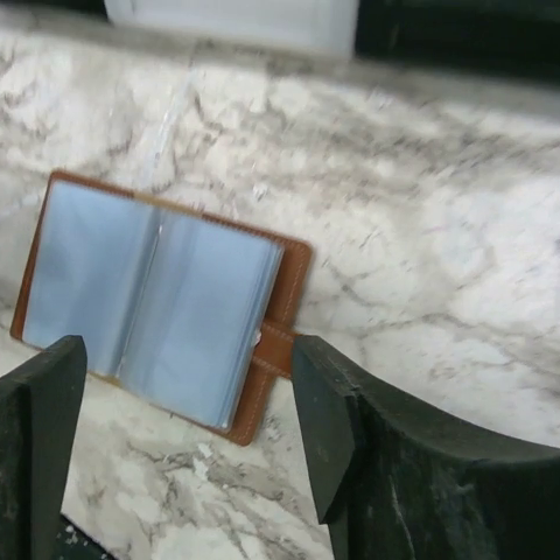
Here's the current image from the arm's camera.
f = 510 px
Please report the distance between the lens and the brown card holder at column 272, row 352. Answer in centimetres. Just the number. Answer: 23.6
aim check on the brown card holder at column 272, row 352, tolerance 3.6 centimetres
Write 1 for yes and 0 for no. Answer: 0
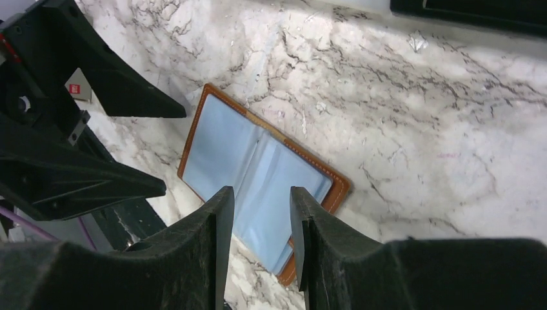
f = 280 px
Please report the distance between the lens and the brown card holder at column 338, row 190. Answer in centimetres. Just the number. Answer: 18.5
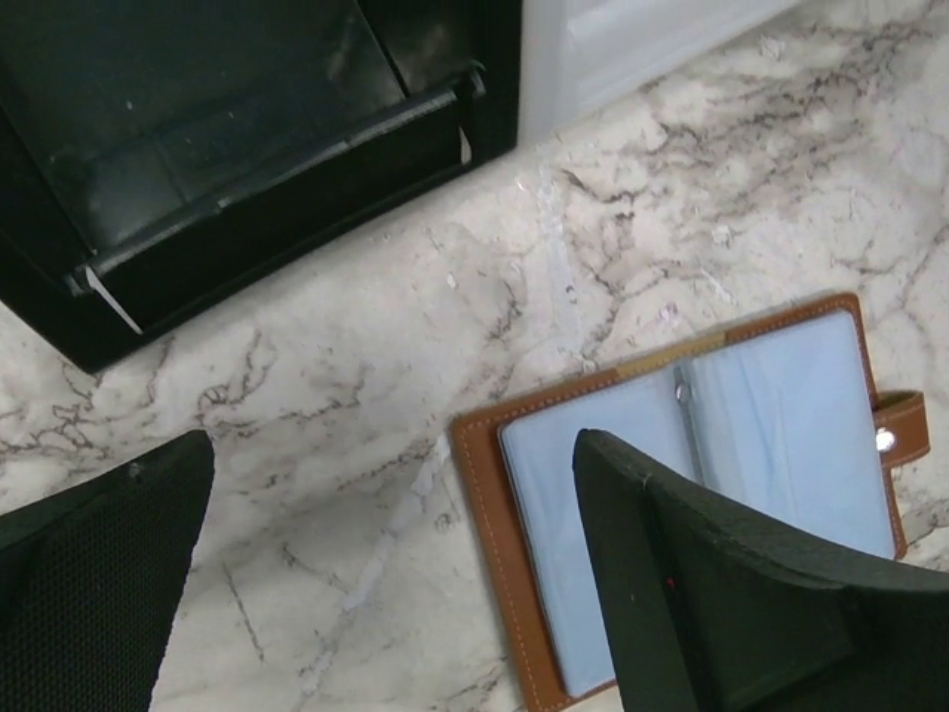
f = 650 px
Please report the distance between the lens and the brown card holder at column 896, row 407. Answer in centimetres. Just the number. Answer: 22.5
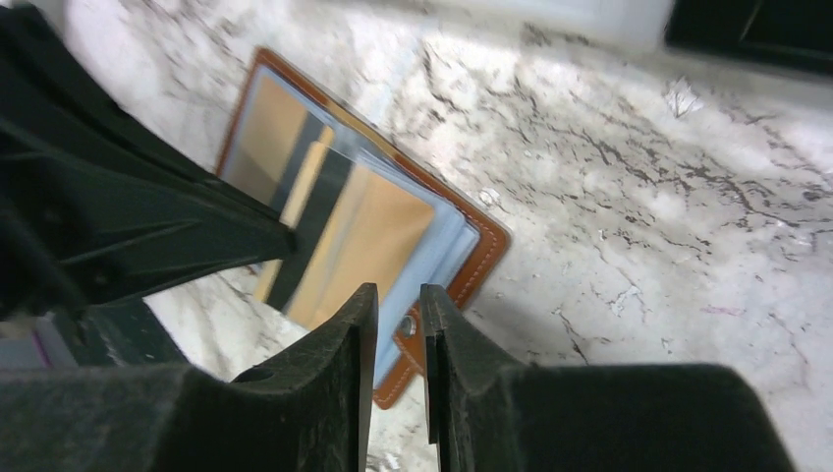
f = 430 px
Please report the distance between the lens and the brown card holder at column 493, row 245. Answer in centimetres. Just the number. Answer: 16.1
